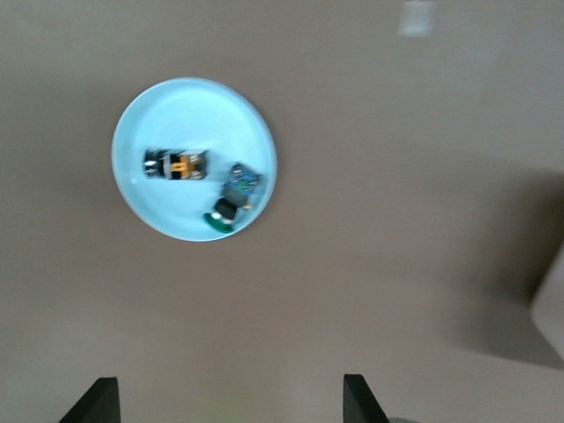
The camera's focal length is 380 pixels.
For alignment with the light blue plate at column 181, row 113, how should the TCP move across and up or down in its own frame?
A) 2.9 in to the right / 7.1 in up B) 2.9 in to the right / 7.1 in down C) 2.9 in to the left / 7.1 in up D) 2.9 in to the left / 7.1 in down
C
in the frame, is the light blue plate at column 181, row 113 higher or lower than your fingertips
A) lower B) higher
B
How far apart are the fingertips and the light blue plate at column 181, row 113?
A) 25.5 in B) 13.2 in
B
